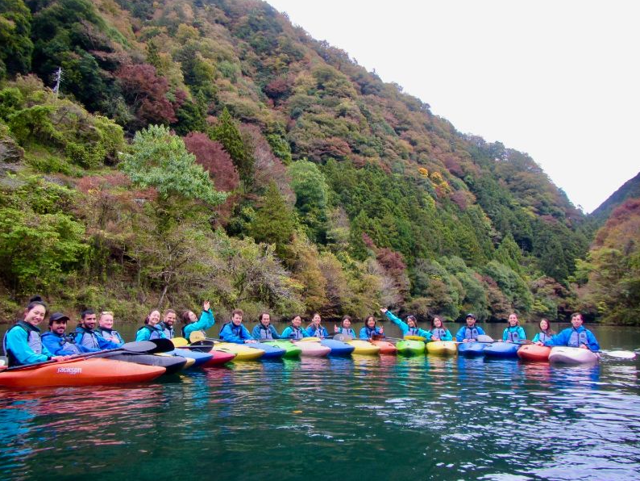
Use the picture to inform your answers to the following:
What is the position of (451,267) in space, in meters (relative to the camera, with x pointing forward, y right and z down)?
(48.83, 12.58, 2.58)

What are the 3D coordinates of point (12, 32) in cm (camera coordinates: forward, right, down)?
(2835, -1704, -1150)

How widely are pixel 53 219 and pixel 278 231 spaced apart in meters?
14.6

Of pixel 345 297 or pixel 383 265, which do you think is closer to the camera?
pixel 345 297

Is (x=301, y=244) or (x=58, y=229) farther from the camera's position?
(x=301, y=244)

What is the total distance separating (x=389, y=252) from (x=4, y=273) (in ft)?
96.9

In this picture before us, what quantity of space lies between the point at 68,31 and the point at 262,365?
30193 mm

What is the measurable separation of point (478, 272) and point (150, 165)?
1503 inches

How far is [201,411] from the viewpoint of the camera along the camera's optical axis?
20.4 ft

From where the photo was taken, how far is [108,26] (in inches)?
1452

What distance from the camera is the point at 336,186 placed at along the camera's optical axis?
48.3 metres

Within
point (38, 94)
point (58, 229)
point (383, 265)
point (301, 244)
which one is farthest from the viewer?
point (383, 265)

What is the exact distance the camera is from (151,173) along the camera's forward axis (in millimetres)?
21726

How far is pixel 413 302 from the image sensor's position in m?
41.1

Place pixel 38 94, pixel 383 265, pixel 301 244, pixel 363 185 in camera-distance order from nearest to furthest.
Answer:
pixel 38 94, pixel 301 244, pixel 383 265, pixel 363 185

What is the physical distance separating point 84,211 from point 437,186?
2225 inches

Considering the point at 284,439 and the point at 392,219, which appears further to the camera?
the point at 392,219

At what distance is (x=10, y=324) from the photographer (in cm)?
1665

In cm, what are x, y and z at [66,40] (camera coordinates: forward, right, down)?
(3183, -1577, -1241)

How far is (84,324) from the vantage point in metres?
8.74

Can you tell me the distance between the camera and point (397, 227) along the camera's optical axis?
1872 inches

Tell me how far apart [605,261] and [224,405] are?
118ft

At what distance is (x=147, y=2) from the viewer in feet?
208
